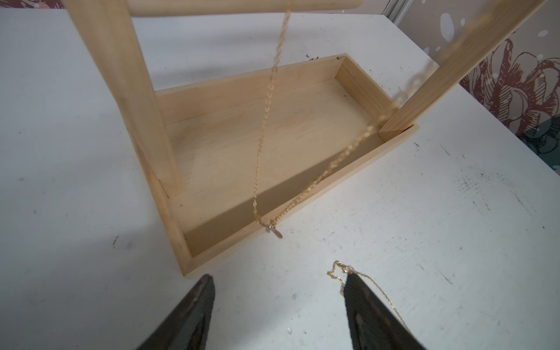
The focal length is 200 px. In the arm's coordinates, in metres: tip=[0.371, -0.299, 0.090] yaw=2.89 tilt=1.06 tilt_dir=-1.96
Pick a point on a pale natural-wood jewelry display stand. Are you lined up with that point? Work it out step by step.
Pale natural-wood jewelry display stand: at (193, 127)
Spot straight below the gripper: (255, 292)
Gap right in the image ~ -0.078 m
Gap up in the image ~ 0.145 m
Image right, in the arm's axes = (cos(yaw), sin(yaw)) = (cos(2.89), sin(2.89)) = (-0.969, 0.249)
Image up, in the arm's axes = (-sin(yaw), cos(yaw)) = (-0.249, -0.969)
Move = gap right * image right + gap up * image up = -0.078 * (-0.969, 0.249) + 0.145 * (-0.249, -0.969) = (0.039, -0.160) m
Target = tip + move = (0.371, -0.299) + (0.039, -0.160) = (0.410, -0.459) m
Length of the move = sqrt(0.039**2 + (-0.160)**2) = 0.165 m
Lined up (within 0.02 m)? 0.165 >= 0.02, so no
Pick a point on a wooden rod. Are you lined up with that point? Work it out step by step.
Wooden rod: at (510, 12)
Spot straight below the gripper: (255, 292)
Gap right in the image ~ 0.168 m
Gap up in the image ~ 0.173 m
Image right, in the arm's axes = (cos(yaw), sin(yaw)) = (cos(2.89), sin(2.89)) = (-0.969, 0.249)
Image up, in the arm's axes = (-sin(yaw), cos(yaw)) = (-0.249, -0.969)
Move = gap right * image right + gap up * image up = 0.168 * (-0.969, 0.249) + 0.173 * (-0.249, -0.969) = (-0.206, -0.126) m
Target = tip + move = (0.371, -0.299) + (-0.206, -0.126) = (0.165, -0.425) m
Length of the move = sqrt((-0.206)**2 + (-0.126)**2) = 0.241 m
Lined up (within 0.02 m)? 0.241 >= 0.02, so no
